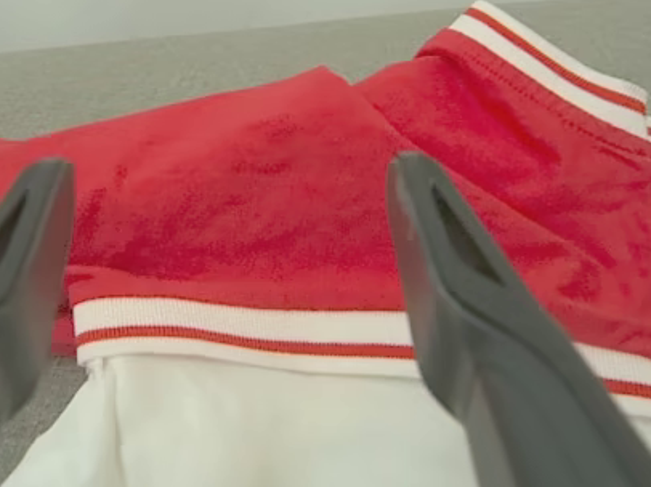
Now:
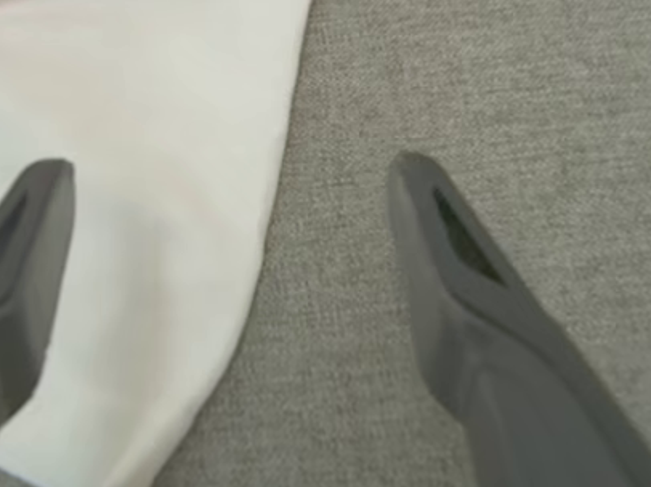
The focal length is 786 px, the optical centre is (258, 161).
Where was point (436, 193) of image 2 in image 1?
on the gripper
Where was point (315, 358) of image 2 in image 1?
out of view
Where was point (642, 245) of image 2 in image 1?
out of view
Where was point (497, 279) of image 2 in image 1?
on the gripper
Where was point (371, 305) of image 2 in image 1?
out of view
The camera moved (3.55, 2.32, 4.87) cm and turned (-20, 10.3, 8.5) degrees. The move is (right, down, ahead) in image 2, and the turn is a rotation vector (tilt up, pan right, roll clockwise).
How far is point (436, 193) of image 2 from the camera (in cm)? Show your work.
Same point in image 1: it moves with the camera, so can't triangulate
Depth by eye ~ 10.0 cm
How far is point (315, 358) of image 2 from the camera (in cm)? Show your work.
Same point in image 1: out of view, so can't triangulate
Depth by eye ~ 13.5 cm
